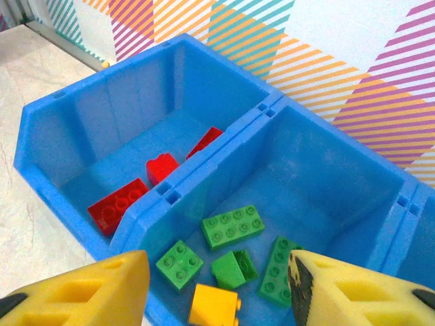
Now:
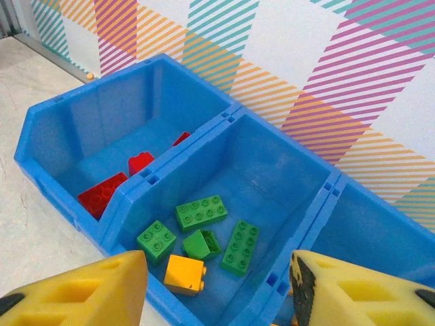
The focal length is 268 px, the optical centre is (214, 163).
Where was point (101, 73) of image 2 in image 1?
[117, 61]
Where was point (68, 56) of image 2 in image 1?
[82, 43]
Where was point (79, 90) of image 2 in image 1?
[85, 83]
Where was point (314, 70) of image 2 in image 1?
[385, 45]
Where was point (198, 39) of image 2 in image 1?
[227, 11]
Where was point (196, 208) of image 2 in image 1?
[227, 222]
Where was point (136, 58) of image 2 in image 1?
[155, 40]
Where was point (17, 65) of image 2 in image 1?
[27, 56]
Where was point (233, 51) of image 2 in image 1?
[273, 24]
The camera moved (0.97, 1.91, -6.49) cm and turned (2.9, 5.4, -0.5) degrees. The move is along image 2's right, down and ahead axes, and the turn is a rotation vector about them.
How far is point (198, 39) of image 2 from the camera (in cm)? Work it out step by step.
Match in image 1: (227, 11)
Lens distortion: small
With the camera's turn undone = (227, 11) rotated by (-2.9, -5.4, 0.5) degrees = (203, 29)
Shift in y = 29 - 39 = -10 px
Pixels from centre = 29 - 163 = -134 px
Depth = (focal length * move down - pixels from centre * move ahead) / shift = (268 * 1.91 - (-134) * (-6.49)) / (-10) = (511.88 - 869.66) / (-10) = -357.78 / (-10) = 35.8 cm
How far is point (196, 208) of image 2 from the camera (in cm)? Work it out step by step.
Match in image 1: (227, 222)
Lens distortion: small
With the camera's turn undone = (227, 222) rotated by (-2.9, -5.4, 0.5) degrees = (201, 236)
Shift in y = 236 - 208 = 28 px
Pixels from centre = 236 - 163 = 73 px
Depth = (focal length * move down - pixels from centre * move ahead) / shift = (268 * 1.91 - 73 * (-6.49)) / 28 = (511.88 - (-473.77)) / 28 = 985.65 / 28 = 35.2 cm
